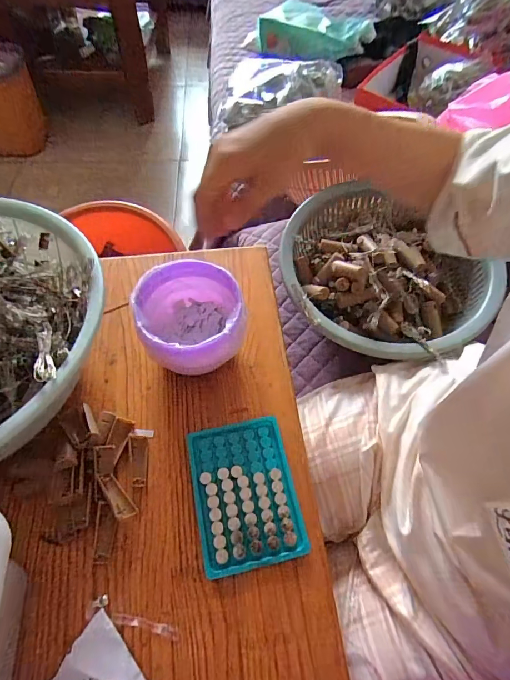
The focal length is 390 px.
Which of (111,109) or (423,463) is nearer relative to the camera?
(423,463)

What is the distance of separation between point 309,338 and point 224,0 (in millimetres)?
1295

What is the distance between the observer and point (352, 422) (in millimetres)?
432

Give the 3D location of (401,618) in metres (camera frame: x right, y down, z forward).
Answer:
(0.135, 0.256, 0.357)

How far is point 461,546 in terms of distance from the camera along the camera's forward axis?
32.0cm

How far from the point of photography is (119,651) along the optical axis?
0.313 m

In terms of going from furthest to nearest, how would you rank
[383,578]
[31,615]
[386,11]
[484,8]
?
1. [386,11]
2. [484,8]
3. [383,578]
4. [31,615]

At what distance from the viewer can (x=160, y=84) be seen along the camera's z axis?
184.5 centimetres

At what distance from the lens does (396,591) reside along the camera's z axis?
371 mm

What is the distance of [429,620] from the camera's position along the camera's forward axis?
351 millimetres

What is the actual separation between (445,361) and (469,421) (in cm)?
14.4

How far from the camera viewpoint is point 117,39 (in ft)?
4.857

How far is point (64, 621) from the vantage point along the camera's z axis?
32.3cm

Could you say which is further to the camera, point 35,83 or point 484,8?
point 35,83

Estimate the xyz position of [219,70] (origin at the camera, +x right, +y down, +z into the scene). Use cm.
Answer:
(-9.5, -72.4, 104.5)

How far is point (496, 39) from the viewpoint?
766mm

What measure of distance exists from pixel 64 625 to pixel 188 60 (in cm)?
227.2

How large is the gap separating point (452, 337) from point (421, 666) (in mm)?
327

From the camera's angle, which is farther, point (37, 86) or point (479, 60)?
point (37, 86)

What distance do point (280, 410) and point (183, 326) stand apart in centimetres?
14.9

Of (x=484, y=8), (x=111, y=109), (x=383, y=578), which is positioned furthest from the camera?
(x=111, y=109)

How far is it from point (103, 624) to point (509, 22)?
1.129 m

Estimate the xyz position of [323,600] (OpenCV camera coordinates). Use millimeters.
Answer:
(60, 229, 342)
